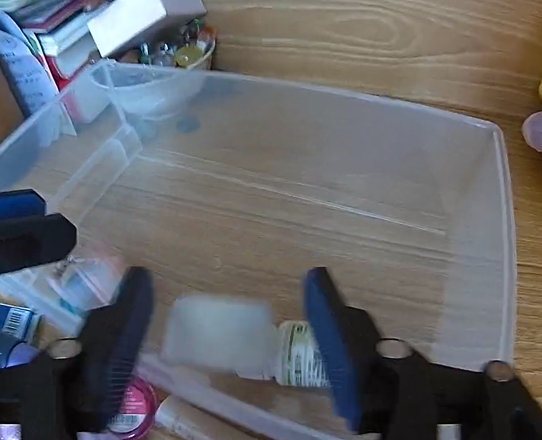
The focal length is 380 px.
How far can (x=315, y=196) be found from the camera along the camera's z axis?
23.7 cm

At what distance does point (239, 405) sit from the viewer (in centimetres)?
15.0

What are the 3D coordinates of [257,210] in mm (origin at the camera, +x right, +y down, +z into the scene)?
(-8, -6, 234)

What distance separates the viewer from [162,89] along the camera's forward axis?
0.756 ft

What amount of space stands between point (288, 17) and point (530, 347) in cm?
29.5

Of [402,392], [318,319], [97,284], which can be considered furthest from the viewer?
[97,284]

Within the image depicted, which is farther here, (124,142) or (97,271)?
(124,142)

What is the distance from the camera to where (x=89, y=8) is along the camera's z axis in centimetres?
21.5

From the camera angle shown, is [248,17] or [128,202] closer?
[128,202]

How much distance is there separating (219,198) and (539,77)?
0.937 feet

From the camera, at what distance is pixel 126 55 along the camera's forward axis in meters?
0.27

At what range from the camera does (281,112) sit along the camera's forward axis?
20.7 centimetres

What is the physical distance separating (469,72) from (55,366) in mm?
331

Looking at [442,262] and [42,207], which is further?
[442,262]

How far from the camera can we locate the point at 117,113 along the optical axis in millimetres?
257

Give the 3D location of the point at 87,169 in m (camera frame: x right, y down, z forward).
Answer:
(-0.129, -0.035, 0.242)

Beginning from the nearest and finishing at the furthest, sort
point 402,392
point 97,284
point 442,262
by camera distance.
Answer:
point 402,392 → point 97,284 → point 442,262

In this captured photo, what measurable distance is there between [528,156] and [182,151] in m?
0.28

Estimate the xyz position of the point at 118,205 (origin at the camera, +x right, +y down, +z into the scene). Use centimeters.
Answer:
(-10.4, -0.9, 24.3)

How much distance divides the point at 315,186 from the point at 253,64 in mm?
149

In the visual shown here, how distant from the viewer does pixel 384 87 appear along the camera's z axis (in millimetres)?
303

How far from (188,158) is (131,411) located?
18.0 centimetres

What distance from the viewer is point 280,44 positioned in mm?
299
